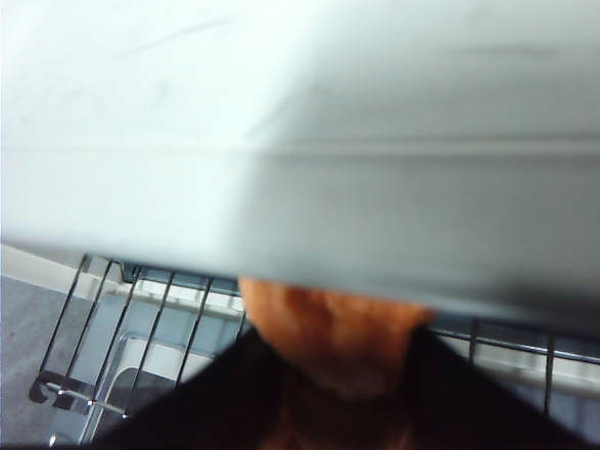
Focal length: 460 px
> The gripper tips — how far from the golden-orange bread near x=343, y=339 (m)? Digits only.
0.041
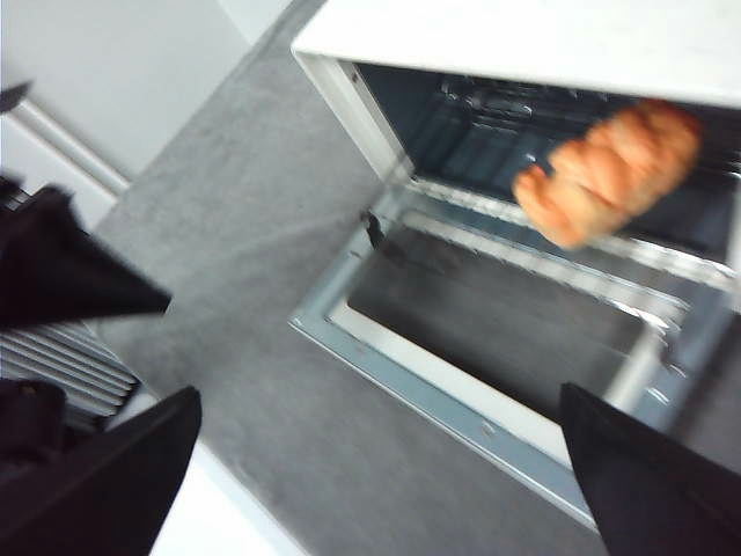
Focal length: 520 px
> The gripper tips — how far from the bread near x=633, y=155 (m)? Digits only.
0.244
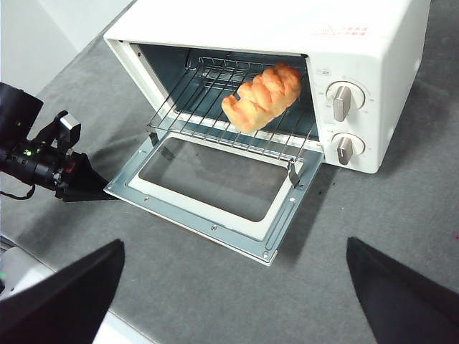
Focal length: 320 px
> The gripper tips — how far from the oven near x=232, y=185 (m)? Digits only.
0.363
